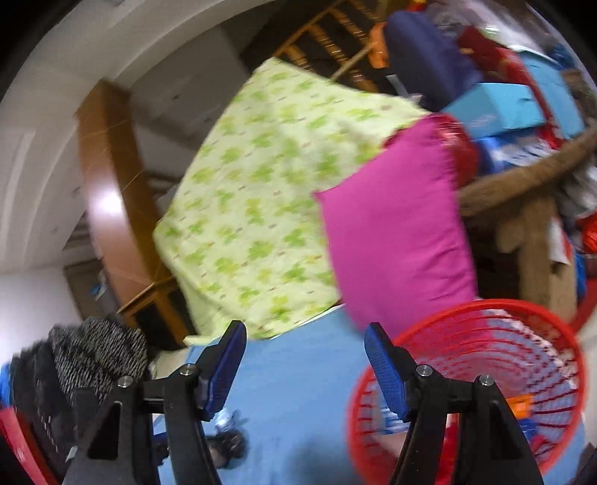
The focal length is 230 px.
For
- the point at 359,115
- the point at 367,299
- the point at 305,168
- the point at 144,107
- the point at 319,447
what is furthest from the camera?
the point at 144,107

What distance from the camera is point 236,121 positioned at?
1085 mm

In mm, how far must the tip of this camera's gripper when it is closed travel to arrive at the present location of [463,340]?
243

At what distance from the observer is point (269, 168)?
1.084 m

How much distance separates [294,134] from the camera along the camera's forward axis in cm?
80.7

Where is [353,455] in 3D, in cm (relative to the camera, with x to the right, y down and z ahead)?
(4.2, 15.8, 13.4)

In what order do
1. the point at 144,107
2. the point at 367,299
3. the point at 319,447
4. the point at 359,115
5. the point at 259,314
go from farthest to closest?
the point at 144,107, the point at 259,314, the point at 359,115, the point at 367,299, the point at 319,447

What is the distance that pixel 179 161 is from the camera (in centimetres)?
311.7

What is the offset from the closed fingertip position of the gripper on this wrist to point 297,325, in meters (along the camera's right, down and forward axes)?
(-0.022, 0.213, 0.762)

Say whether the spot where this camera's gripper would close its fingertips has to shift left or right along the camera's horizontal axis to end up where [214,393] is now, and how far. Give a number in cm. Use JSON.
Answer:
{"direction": "left", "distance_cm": 3.4}

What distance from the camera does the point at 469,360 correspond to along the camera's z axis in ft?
0.747

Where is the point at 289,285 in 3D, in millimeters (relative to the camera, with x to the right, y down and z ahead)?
(-58, 101, 1035)

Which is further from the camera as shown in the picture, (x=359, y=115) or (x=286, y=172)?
(x=286, y=172)

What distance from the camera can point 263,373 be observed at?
1.932ft

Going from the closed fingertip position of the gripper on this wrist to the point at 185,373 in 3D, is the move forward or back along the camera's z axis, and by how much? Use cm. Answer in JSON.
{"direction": "back", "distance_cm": 5.8}

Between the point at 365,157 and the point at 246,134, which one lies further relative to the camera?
the point at 246,134

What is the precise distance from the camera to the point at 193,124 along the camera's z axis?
8.541 feet

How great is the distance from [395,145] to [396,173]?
52 mm

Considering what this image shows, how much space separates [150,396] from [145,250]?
1.326 meters

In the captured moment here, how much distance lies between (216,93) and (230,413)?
11.190 feet

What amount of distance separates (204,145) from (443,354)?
1429mm

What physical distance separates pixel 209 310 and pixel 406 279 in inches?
44.52

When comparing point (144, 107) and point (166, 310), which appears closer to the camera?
point (166, 310)

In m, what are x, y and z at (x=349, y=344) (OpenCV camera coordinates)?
(0.118, 0.203, 0.536)

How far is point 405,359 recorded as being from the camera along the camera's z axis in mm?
83

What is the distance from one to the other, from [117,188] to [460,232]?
1556mm

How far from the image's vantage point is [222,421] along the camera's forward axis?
0.388 meters
